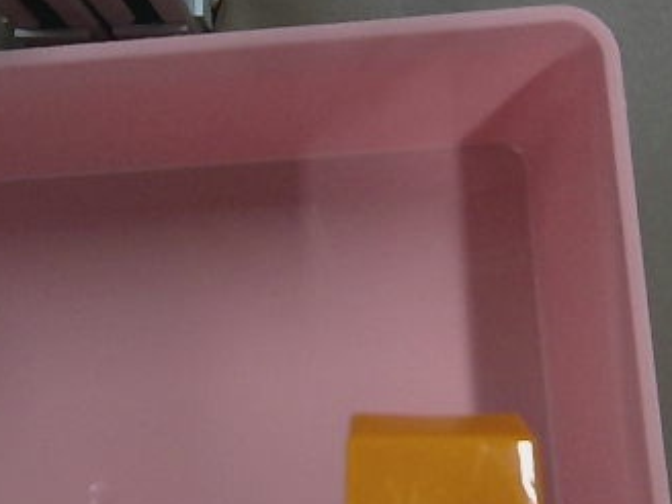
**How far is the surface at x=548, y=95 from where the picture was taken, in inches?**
About 10.8 inches.

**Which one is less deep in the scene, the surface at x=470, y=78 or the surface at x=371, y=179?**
The surface at x=470, y=78.

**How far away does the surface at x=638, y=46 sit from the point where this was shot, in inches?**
About 12.9 inches.

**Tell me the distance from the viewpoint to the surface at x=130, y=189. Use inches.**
About 13.1 inches.

